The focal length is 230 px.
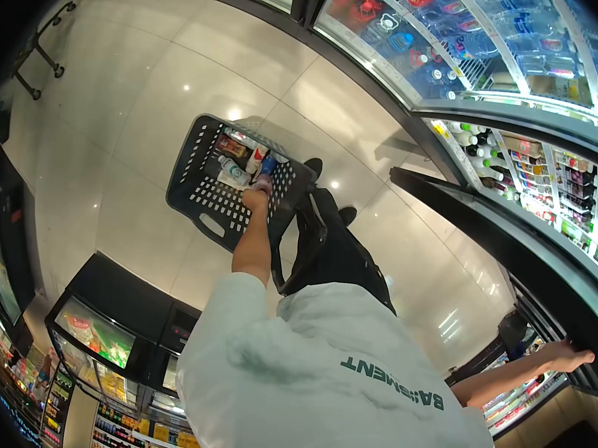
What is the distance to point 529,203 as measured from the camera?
2.679 feet

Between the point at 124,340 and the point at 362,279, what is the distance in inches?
79.39

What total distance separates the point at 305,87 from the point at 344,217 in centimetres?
88.9

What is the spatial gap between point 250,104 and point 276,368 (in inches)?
52.50

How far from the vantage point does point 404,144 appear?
4.595ft

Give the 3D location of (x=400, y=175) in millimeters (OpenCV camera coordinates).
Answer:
(494, -246, 1041)

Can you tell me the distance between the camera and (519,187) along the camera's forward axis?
82.5cm

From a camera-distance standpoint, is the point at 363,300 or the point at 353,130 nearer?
the point at 363,300

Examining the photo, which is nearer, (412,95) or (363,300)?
(363,300)

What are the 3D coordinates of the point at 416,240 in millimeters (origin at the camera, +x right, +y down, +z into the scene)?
(989, 128, 1750)

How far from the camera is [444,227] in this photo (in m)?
1.70

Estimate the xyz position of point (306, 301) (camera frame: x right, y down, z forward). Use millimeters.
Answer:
(15, 168, 478)

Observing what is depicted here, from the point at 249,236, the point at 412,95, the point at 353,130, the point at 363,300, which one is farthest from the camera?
the point at 353,130

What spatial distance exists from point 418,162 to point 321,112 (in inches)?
30.29

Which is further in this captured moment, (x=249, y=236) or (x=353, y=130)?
(x=353, y=130)

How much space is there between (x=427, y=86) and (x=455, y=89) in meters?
0.15

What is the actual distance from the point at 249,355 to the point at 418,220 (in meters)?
1.74

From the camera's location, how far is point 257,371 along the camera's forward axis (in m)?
0.17

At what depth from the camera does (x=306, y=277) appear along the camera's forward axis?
0.53 m

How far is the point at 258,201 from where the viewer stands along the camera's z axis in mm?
659

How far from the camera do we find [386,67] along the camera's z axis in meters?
0.76

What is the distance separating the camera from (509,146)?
2.208 feet

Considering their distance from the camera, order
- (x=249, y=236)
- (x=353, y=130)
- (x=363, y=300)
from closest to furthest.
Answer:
(x=363, y=300), (x=249, y=236), (x=353, y=130)
